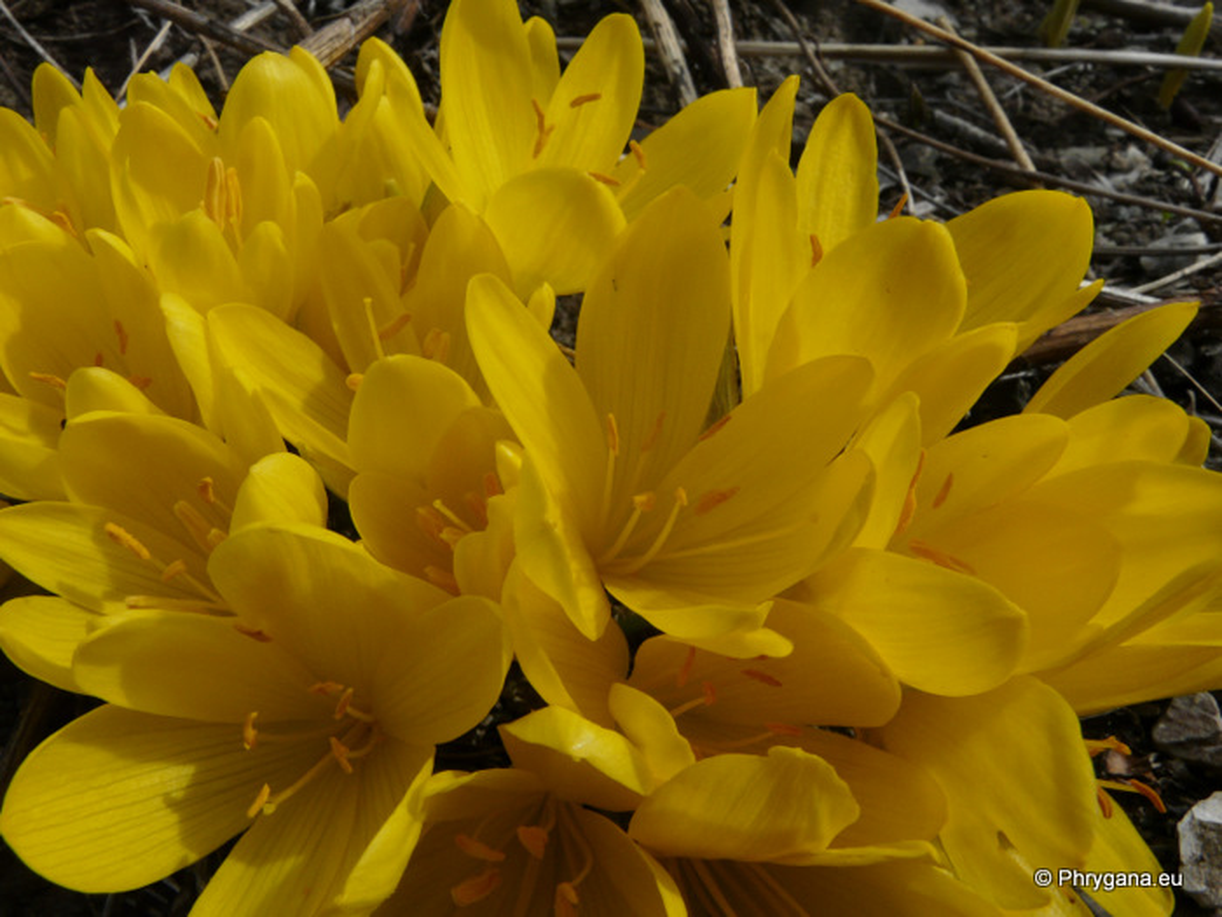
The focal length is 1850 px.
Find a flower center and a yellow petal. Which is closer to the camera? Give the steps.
Flower center: pixel (336, 734), depth ≈ 25.6 cm
Yellow petal: pixel (746, 809), depth ≈ 22.2 cm
Depths: 22.2 < 25.6
Closer: yellow petal
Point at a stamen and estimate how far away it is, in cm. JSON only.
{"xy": [662, 533], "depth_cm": 25.3}
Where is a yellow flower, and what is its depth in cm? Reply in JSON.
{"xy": [657, 448], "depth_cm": 26.7}
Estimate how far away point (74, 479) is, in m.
0.254
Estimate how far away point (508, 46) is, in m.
0.309
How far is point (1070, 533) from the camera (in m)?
0.247
